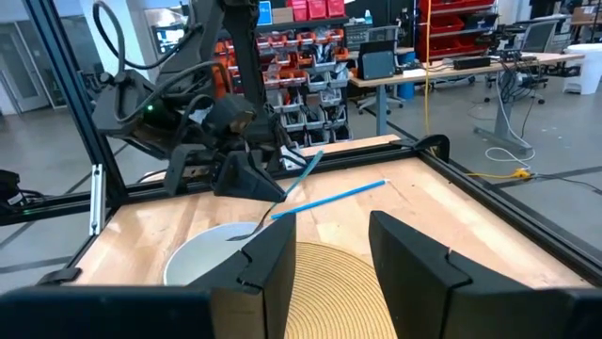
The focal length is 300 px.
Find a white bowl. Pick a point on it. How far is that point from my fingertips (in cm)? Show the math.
Where the fingertips would meet: pixel (332, 222), depth ≈ 10.9 cm
White bowl: pixel (203, 252), depth ≈ 42.8 cm
Forward = object depth - fingertip depth = 42.8 - 10.9 = 31.9 cm
Right of the fingertips ≈ -15.1 cm
Down from the fingertips ≈ 9.8 cm
Total distance = sqrt(forward^2 + right^2 + down^2) = sqrt(31.9^2 + (-15.1)^2 + 9.8^2) = 36.6 cm
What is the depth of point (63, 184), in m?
2.857
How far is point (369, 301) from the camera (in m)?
0.378
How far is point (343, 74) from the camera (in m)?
2.187
